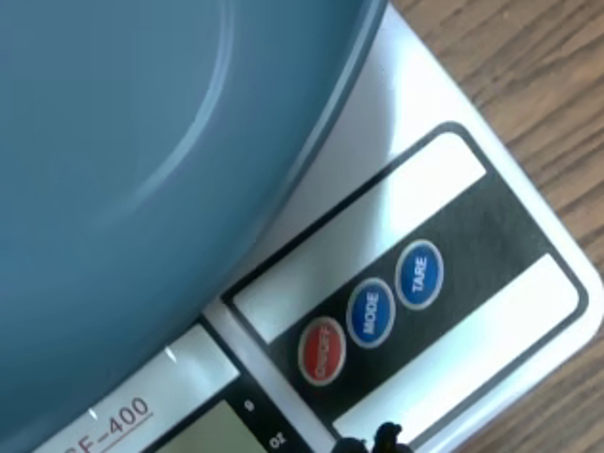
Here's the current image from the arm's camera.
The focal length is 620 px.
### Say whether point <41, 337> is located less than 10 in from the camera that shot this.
yes

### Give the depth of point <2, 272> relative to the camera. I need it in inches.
5.2 in

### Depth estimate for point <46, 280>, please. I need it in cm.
12.8 cm

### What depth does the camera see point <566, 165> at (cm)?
15.7 cm

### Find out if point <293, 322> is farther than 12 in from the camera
no

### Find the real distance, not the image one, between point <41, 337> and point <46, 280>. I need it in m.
0.012 m

